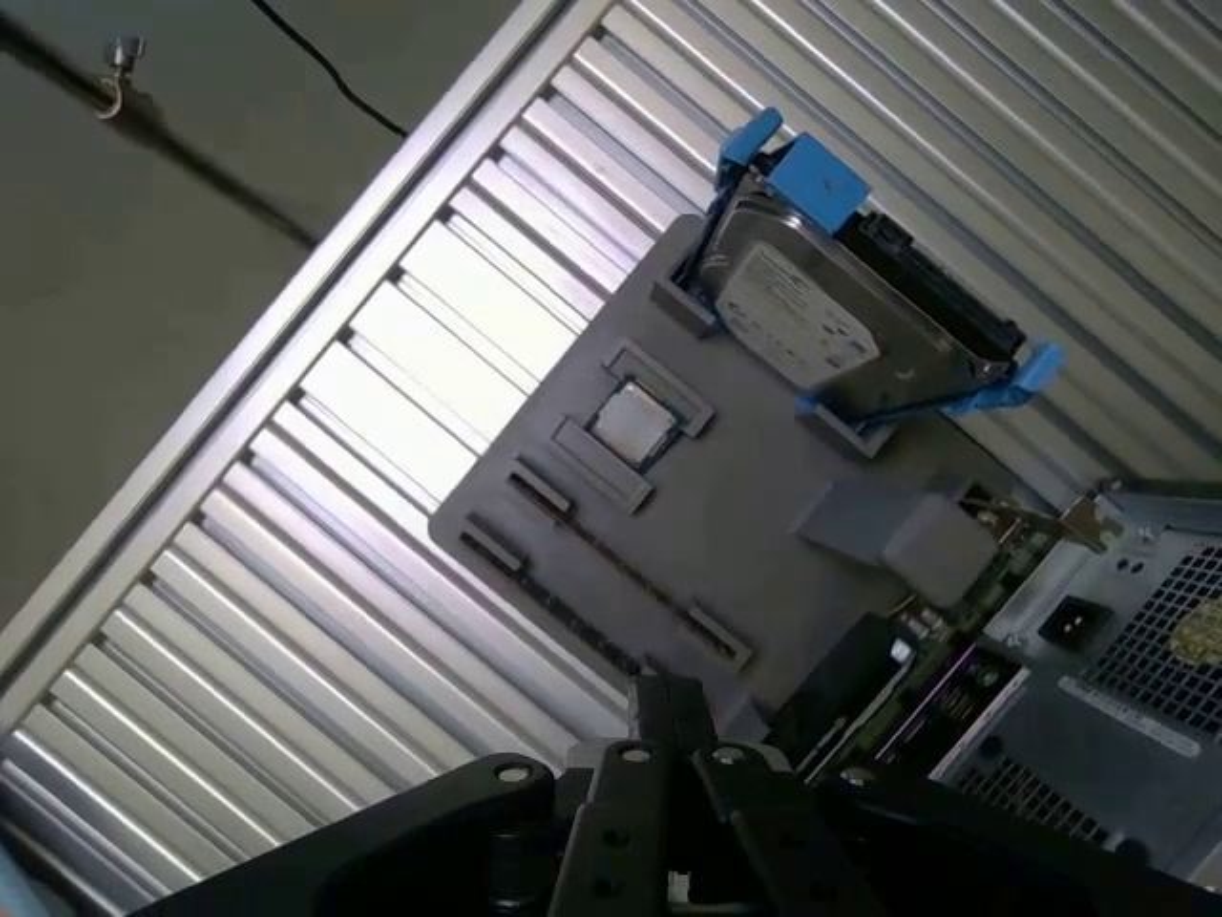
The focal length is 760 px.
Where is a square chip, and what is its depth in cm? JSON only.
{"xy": [629, 425], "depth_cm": 36.1}
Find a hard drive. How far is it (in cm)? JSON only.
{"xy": [814, 316], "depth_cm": 27.4}
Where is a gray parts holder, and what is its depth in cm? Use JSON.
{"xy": [766, 545], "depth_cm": 37.0}
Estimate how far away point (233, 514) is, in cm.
37.7
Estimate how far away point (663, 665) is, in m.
0.371
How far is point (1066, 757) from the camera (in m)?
0.272
